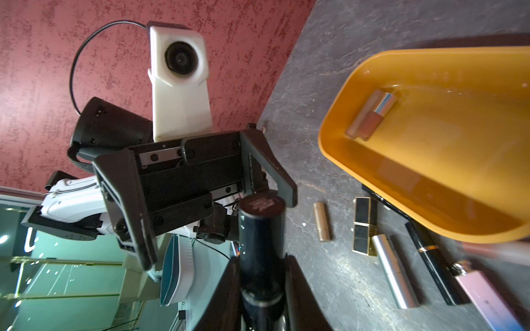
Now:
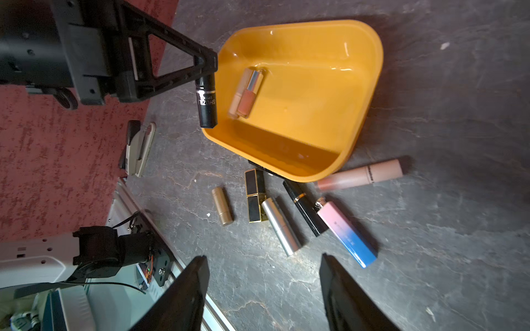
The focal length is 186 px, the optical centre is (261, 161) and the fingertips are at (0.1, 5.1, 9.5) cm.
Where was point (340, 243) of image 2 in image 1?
[488, 329]
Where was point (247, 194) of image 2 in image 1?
[354, 220]
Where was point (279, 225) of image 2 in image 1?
[392, 269]
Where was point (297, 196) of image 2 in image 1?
[426, 247]
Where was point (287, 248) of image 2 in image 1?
[399, 299]
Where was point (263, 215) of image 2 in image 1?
[371, 249]
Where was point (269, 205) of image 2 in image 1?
[381, 242]
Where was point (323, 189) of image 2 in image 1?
[469, 252]
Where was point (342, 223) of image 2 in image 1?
[501, 307]
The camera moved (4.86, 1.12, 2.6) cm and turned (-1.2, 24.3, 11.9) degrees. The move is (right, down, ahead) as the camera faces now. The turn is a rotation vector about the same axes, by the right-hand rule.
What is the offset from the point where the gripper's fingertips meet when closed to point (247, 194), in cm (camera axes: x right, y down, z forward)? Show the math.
Match in image 1: (354, 220)
Lens distortion: small
With the camera's turn undone = (354, 220) rotated by (1.2, -24.3, -11.9) degrees = (277, 199)
Shift in x = 277 - 247 = 30 px
Pixels from centre = 277 - 261 = 16 px
Depth = (focal length * move right - pixels from centre * move ahead) / shift = (186 * 4.86 - 16 * 2.6) / 30 = (903.96 - 41.6) / 30 = 862.36 / 30 = 28.7 cm
Right of the camera: about -2.2 cm
Down from the camera: about 4.6 cm
Offset = (right, down, depth) - fingertips = (-2.2, 4.6, 28.7) - (0.1, 5.1, 9.5) = (-2.3, -0.5, 19.2) cm
Is that point where the fingertips would close? no
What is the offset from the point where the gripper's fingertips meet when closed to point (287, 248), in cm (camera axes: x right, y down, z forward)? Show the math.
Match in image 1: (399, 299)
Lens distortion: small
With the camera's turn undone = (399, 299) rotated by (1.2, -24.3, -11.9) degrees = (319, 249)
Shift in x = 319 - 287 = 32 px
Pixels from centre = 319 - 261 = 58 px
Depth = (focal length * move right - pixels from centre * move ahead) / shift = (186 * 4.86 - 58 * 2.6) / 32 = (903.96 - 150.8) / 32 = 753.16 / 32 = 23.5 cm
Right of the camera: about 3.3 cm
Down from the camera: about 10.2 cm
Offset = (right, down, depth) - fingertips = (3.3, 10.2, 23.5) - (0.1, 5.1, 9.5) = (3.2, 5.1, 14.0) cm
Is that point where the fingertips would close? no
